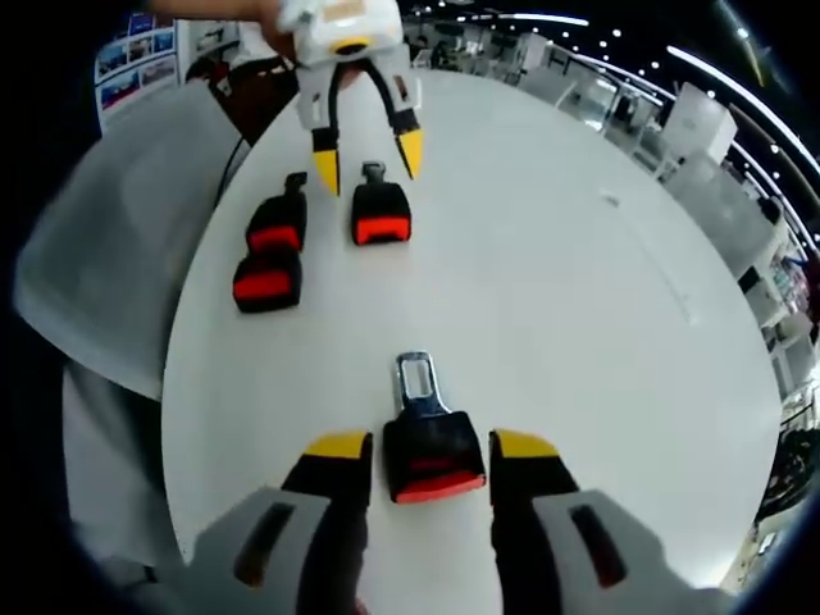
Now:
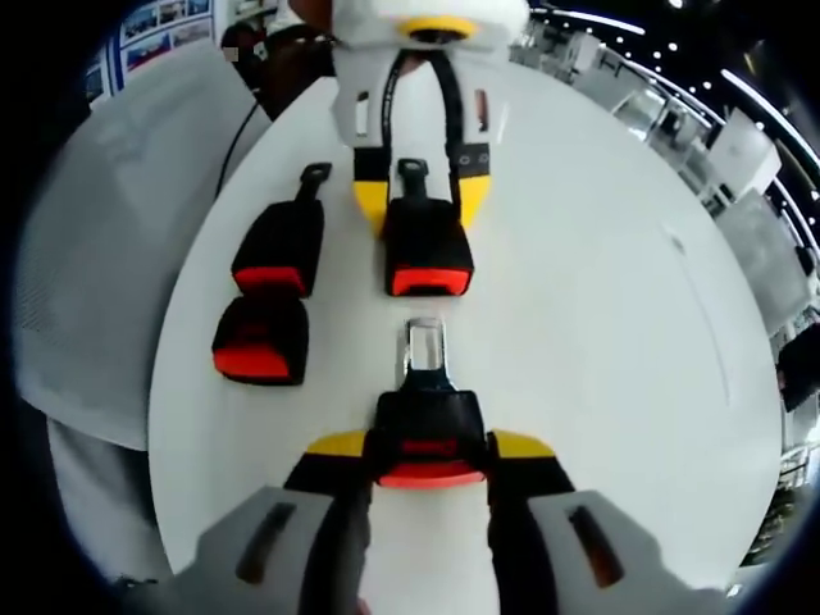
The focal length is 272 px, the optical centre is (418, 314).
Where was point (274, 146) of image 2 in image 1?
[259, 163]
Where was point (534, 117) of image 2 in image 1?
[476, 118]
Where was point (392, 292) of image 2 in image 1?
[358, 241]
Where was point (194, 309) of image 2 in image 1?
[207, 279]
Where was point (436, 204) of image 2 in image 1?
[388, 184]
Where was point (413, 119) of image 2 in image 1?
[369, 133]
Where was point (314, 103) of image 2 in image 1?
[286, 127]
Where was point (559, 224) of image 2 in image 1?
[490, 194]
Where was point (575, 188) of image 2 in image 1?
[508, 168]
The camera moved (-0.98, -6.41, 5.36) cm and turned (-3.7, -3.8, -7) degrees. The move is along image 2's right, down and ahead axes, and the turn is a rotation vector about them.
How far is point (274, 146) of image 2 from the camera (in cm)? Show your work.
Same point in image 1: (259, 163)
Lens distortion: too large to triangulate
Depth by eye ≈ 24.9 cm
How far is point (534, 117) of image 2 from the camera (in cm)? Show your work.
Same point in image 1: (476, 118)
Lens distortion: too large to triangulate
Depth by eye ≈ 37.6 cm
